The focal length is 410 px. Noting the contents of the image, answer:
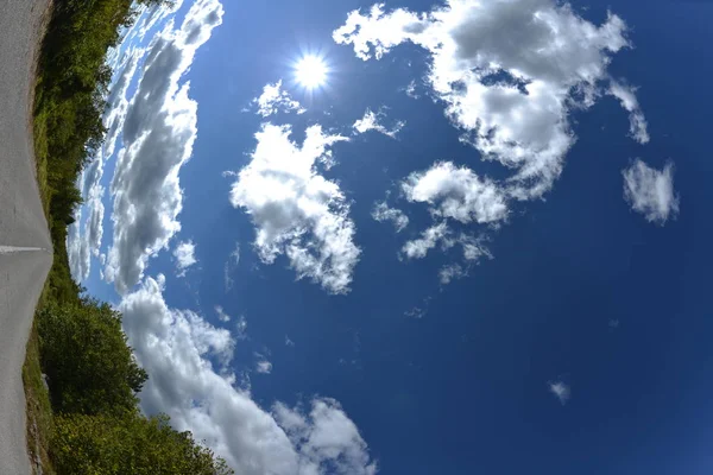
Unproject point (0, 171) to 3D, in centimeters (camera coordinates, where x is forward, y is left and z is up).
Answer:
(2256, 1960, 363)

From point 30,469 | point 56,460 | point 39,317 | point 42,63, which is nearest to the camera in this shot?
point 30,469

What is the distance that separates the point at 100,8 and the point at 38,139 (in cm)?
1190

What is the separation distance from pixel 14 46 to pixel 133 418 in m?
29.8

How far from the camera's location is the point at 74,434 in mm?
24859

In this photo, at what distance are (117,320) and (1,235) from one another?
4076cm

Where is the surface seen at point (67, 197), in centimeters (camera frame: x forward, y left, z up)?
(4978, 3516, 484)

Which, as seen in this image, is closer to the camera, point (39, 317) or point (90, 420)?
point (90, 420)

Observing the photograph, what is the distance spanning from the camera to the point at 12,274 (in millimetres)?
22547

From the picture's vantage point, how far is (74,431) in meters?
25.2

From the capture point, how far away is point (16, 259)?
2383 centimetres

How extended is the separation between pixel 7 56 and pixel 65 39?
9.23 metres

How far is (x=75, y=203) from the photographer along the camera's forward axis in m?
52.7

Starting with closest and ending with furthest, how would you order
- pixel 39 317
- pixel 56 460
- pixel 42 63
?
1. pixel 56 460
2. pixel 42 63
3. pixel 39 317

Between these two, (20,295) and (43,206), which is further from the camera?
(43,206)

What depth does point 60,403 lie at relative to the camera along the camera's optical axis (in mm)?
37688

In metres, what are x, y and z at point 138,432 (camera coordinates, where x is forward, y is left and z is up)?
(31.91, 16.98, -15.22)

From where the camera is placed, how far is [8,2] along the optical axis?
22391mm

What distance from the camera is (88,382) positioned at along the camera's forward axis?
4250cm

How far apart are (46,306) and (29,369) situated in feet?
53.0

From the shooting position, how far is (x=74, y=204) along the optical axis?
5247 centimetres

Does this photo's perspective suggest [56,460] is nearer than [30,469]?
No

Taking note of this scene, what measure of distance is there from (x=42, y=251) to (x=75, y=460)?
50.9 feet
